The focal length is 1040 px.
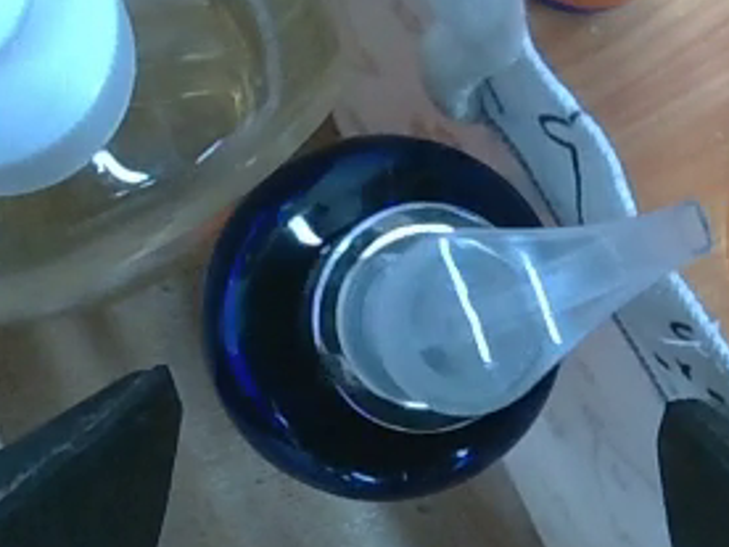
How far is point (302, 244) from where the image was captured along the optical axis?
14.5 cm

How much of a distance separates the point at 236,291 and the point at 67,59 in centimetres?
5.2

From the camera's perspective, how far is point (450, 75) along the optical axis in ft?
0.48

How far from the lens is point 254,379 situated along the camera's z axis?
14.6 cm

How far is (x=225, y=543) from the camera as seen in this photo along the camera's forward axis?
11.01 inches

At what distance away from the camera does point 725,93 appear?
30.7 cm

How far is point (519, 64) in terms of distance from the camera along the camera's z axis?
5.42 inches

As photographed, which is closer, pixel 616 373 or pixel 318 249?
pixel 318 249

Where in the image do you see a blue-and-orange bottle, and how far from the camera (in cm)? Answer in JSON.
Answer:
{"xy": [392, 328], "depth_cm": 11.4}

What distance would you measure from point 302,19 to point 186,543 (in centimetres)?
17.4

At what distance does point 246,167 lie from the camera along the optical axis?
0.486 feet

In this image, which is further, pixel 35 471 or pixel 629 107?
pixel 629 107

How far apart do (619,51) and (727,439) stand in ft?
0.67

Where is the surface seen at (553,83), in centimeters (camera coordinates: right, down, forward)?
(2.5, -2.5, 13.3)

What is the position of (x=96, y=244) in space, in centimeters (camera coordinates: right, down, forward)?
(-3.7, -0.4, 14.5)

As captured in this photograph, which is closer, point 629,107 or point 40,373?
point 40,373

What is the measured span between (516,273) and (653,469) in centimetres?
8.7

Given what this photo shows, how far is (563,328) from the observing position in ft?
0.37
